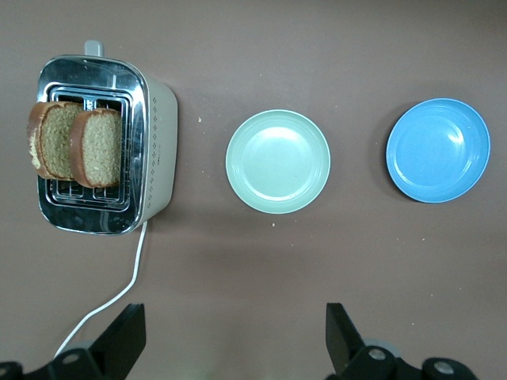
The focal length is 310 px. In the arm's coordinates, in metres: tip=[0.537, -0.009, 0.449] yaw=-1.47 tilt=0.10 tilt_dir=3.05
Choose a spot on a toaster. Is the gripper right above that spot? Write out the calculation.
Toaster: pixel (93, 81)
Going straight down, the gripper lands at: (255, 181)
Error right in the image ≈ -0.212 m
Error up in the image ≈ 0.167 m
Image right, in the arm's axes = (cos(yaw), sin(yaw)) = (cos(-1.47), sin(-1.47)) = (0.101, -0.995)
Image up, in the arm's axes = (-sin(yaw), cos(yaw)) = (0.995, 0.101)
Move = error right × image right + error up × image up = -0.212 × (0.101, -0.995) + 0.167 × (0.995, 0.101) = (0.145, 0.228) m
New position = tip + move = (0.537, -0.009) + (0.145, 0.228) = (0.682, 0.219) m
Distance to move = √(0.145² + 0.228²) = 0.270 m
Lined up (within 0.02 m)? 0.270 ≥ 0.02, so no
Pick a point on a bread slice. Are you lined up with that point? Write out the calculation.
Bread slice: pixel (96, 131)
Going straight down, the gripper lands at: (255, 181)
Error right in the image ≈ -0.203 m
Error up in the image ≈ 0.100 m
Image right, in the arm's axes = (cos(yaw), sin(yaw)) = (cos(-1.47), sin(-1.47)) = (0.101, -0.995)
Image up, in the arm's axes = (-sin(yaw), cos(yaw)) = (0.995, 0.101)
Move = error right × image right + error up × image up = -0.203 × (0.101, -0.995) + 0.100 × (0.995, 0.101) = (0.079, 0.212) m
New position = tip + move = (0.537, -0.009) + (0.079, 0.212) = (0.616, 0.203) m
Distance to move = √(0.079² + 0.212²) = 0.226 m
Lined up (within 0.02 m)? 0.226 ≥ 0.02, so no
